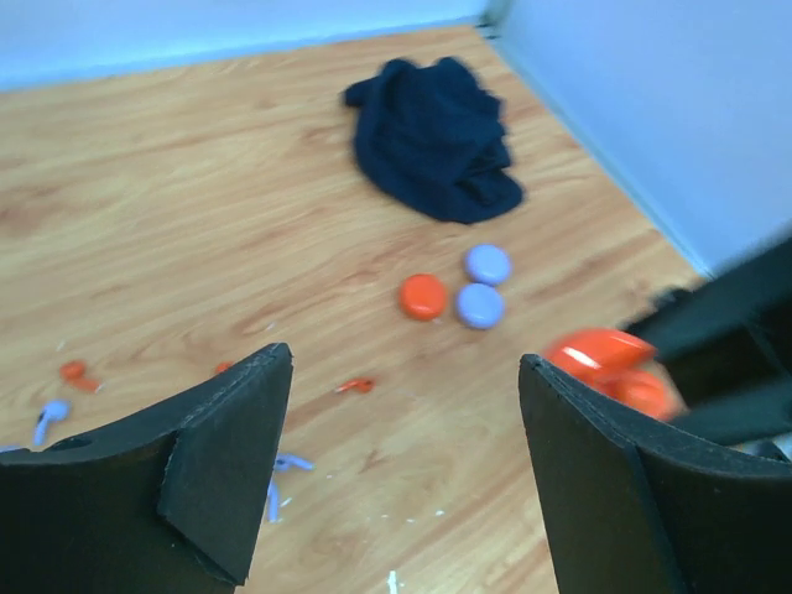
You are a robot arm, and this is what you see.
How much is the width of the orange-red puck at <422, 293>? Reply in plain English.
To grasp the orange-red puck at <422, 293>, the gripper must open about 1.9 inches.
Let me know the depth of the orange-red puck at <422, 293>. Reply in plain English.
The camera sees the orange-red puck at <422, 293> at a depth of 18.8 inches.
